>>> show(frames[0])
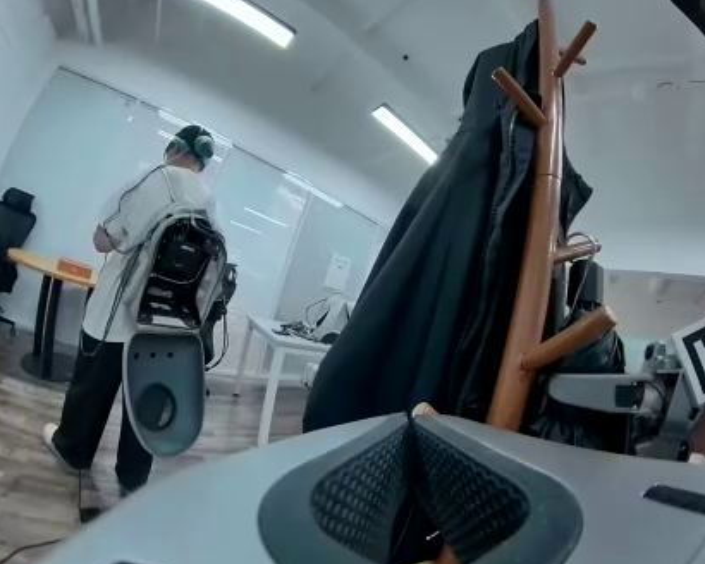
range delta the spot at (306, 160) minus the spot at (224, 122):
1.8 feet
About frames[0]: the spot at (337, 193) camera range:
11.4 feet
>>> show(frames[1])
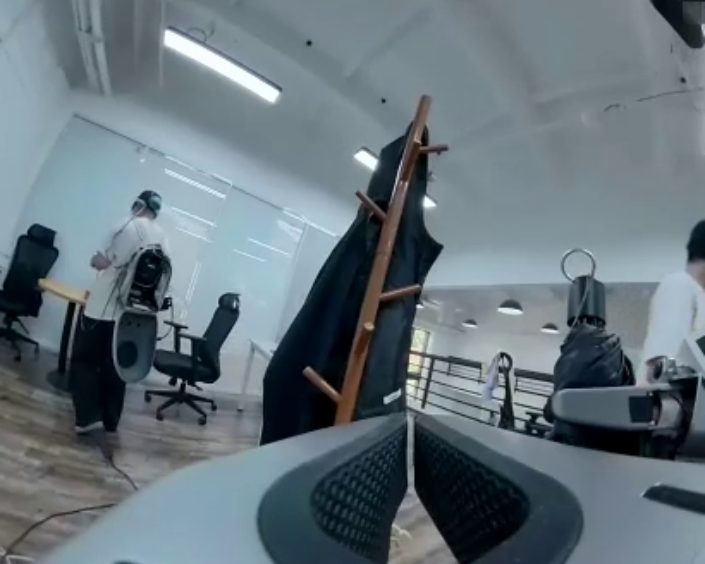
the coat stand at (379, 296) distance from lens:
1.7 feet
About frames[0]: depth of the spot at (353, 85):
9.0 feet
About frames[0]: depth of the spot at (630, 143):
5.9 feet
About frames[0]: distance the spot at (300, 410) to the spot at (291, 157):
9.4 feet
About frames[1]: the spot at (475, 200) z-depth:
12.4 feet
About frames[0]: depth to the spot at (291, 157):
10.2 feet
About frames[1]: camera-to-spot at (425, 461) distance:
0.3 feet
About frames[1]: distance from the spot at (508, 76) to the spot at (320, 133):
8.1 feet
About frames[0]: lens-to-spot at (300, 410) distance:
7.9 feet
